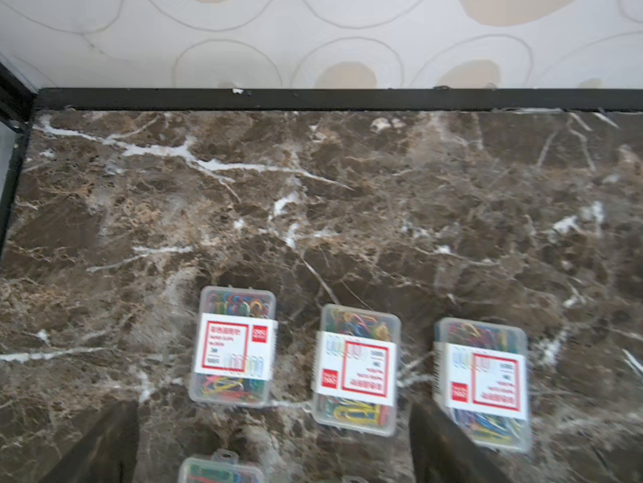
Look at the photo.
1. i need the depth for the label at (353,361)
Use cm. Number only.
22.0
